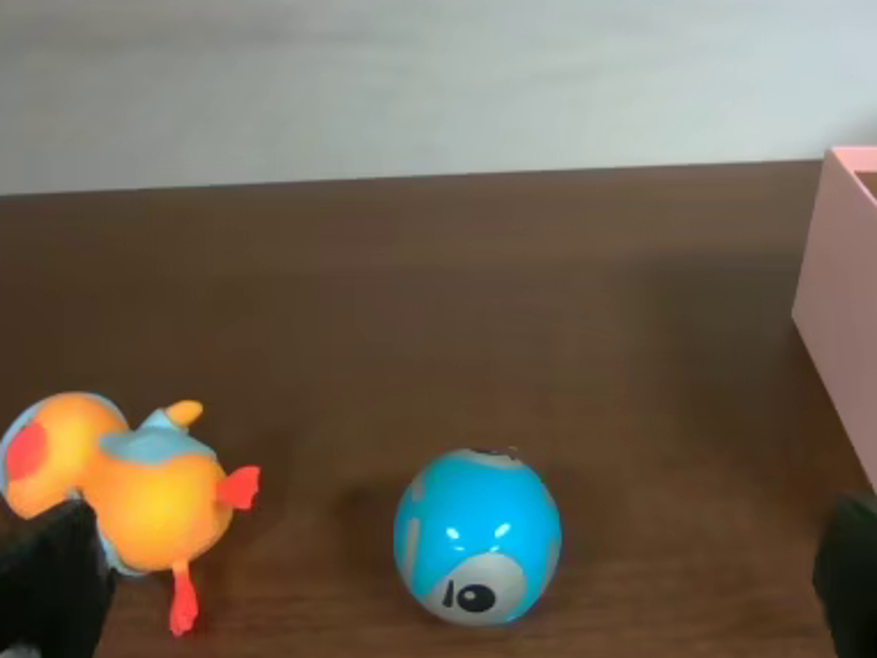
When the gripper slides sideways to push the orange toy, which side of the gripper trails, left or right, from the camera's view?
right
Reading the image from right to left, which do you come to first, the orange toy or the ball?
the ball
